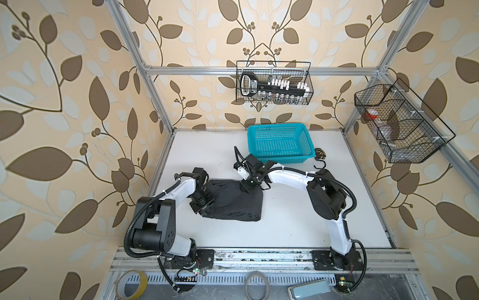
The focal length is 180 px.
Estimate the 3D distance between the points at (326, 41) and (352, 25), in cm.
11.2
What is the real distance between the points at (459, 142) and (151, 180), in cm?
134.1
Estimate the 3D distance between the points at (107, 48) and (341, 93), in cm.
114.8
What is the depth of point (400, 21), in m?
0.780
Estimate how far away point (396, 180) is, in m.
0.858
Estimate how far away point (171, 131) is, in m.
1.253
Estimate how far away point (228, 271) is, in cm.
73.3
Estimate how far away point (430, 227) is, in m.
0.699
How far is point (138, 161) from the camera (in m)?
0.924
